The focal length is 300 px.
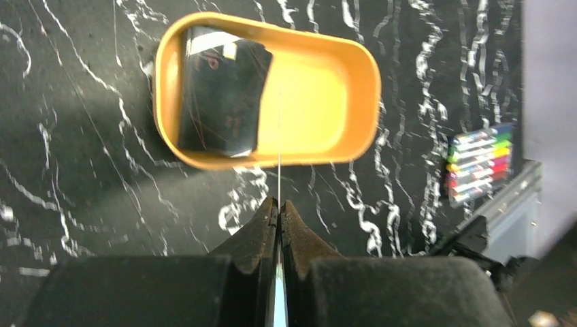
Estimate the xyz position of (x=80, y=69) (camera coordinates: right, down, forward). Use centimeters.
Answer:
(-13.4, -6.4, 19.3)

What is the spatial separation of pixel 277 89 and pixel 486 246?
0.477m

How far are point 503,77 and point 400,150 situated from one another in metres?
0.244

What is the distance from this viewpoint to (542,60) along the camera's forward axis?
18.47 inches

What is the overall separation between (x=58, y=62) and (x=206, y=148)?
107mm

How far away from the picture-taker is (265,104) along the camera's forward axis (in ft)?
0.840

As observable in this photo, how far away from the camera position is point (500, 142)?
451mm

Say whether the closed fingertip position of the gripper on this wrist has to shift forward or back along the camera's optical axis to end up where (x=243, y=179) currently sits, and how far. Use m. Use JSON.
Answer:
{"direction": "forward", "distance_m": 0.115}

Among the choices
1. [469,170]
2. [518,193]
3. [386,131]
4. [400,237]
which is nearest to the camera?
[386,131]

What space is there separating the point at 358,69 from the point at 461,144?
229mm

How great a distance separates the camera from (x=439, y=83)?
14.82 inches

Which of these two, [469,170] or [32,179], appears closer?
[32,179]

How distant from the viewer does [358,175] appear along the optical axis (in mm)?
334

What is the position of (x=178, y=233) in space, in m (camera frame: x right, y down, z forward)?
(-0.087, 0.056, 0.245)

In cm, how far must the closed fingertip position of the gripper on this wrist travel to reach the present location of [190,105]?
10.2

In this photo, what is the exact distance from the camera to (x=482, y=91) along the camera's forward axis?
0.428m

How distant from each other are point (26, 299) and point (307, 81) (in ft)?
0.892

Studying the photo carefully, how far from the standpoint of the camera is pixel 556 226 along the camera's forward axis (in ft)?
1.906

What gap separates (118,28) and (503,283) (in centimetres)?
48.5

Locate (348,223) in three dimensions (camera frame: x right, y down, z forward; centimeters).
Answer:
(7.6, 6.6, 34.0)

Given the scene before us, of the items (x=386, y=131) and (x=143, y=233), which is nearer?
(x=143, y=233)

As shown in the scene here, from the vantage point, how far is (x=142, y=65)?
0.689 feet

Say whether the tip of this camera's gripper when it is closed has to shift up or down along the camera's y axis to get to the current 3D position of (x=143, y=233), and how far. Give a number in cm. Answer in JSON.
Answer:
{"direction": "down", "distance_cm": 3.5}

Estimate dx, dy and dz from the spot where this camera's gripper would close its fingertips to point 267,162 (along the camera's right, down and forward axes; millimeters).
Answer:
(-10, -21, 85)

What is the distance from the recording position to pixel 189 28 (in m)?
0.193

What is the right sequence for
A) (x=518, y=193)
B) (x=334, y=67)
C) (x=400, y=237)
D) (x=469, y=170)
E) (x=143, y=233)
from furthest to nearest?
(x=518, y=193) > (x=469, y=170) > (x=400, y=237) > (x=334, y=67) > (x=143, y=233)

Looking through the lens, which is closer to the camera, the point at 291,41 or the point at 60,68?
the point at 60,68
